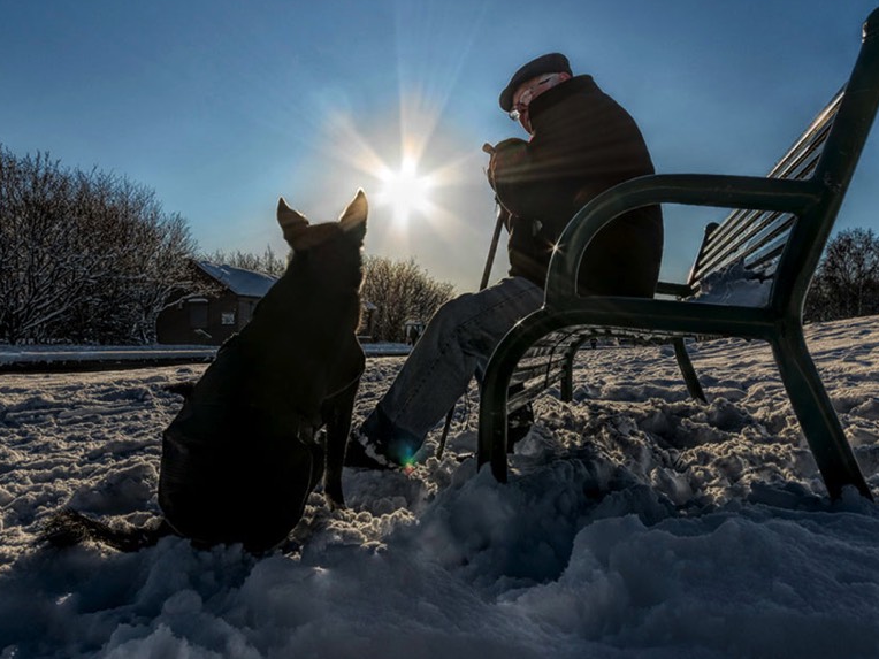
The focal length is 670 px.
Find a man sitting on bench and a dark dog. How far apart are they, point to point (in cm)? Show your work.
Man sitting on bench: at (535, 219), depth ≈ 169.3 cm
Dark dog: at (273, 397), depth ≈ 120.1 cm
Offset in the image plane ≈ 69.5 cm
Depth offset = 169.3 - 120.1 = 49.2 cm
Total distance = √(offset in the image plane² + depth offset²) = √(69.5² + 49.2²) = 85.2 cm
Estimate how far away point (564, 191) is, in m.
1.642
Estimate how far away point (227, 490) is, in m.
1.096
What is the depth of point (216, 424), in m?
1.129
